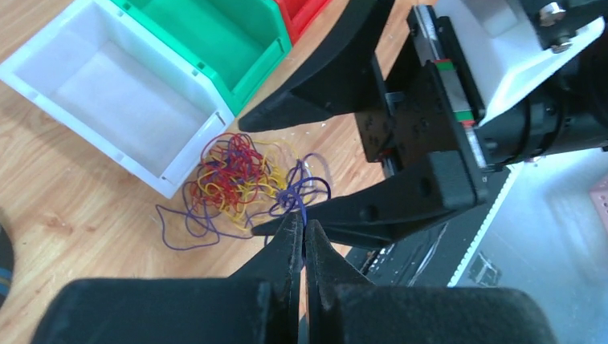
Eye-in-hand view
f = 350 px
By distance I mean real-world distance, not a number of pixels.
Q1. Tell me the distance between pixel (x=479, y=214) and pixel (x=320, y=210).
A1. around 46 centimetres

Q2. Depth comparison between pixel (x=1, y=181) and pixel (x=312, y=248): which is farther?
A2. pixel (x=1, y=181)

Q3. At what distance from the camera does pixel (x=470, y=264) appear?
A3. around 52 centimetres

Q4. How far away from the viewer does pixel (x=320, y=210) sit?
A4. around 17 centimetres

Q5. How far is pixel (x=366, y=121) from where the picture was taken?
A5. around 22 centimetres

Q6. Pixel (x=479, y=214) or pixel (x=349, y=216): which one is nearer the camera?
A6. pixel (x=349, y=216)

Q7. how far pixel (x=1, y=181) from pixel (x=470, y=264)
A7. around 61 centimetres

